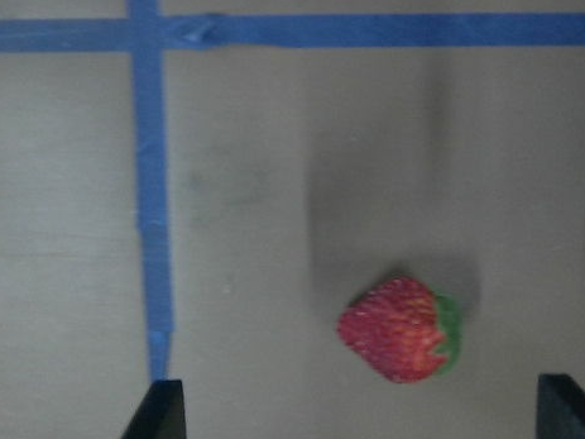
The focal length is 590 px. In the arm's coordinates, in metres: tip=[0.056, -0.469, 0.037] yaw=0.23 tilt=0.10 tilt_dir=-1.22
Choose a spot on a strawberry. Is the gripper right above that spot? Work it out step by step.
Strawberry: at (402, 328)
Where the gripper would land: (350, 343)
Gap right in the image ≈ 0.015 m
Gap up in the image ≈ 0.010 m
Image right, in the arm's axes = (cos(yaw), sin(yaw)) = (cos(0.23), sin(0.23)) = (0.974, 0.228)
Image up, in the arm's axes = (-sin(yaw), cos(yaw)) = (-0.228, 0.974)
Move = gap right · image right + gap up · image up = 0.015 · (0.974, 0.228) + 0.010 · (-0.228, 0.974) = (0.012, 0.013) m
Target = tip + move = (0.056, -0.469) + (0.012, 0.013) = (0.068, -0.456) m
Distance to move = √(0.012² + 0.013²) = 0.018 m
Lined up (within 0.02 m)? 0.018 < 0.02, so yes
